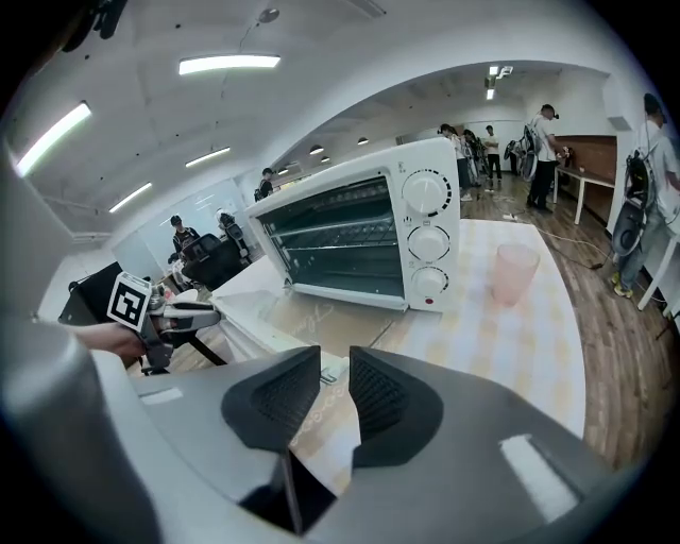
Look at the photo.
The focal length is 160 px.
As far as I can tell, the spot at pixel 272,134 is 3.41 m from the camera.
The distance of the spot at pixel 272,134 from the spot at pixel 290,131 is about 0.82 m.
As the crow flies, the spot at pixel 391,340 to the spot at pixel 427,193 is 0.23 m.
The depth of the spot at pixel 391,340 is 0.26 m.
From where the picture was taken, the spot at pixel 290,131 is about 3.05 m away.
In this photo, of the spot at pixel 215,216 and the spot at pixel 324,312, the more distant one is the spot at pixel 215,216.
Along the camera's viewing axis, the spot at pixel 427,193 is 0.14 m out.
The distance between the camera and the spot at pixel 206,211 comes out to 4.05 m.
